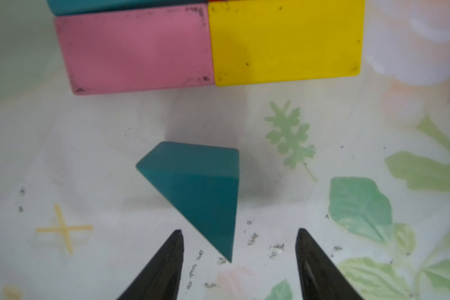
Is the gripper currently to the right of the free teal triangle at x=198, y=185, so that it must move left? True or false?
true
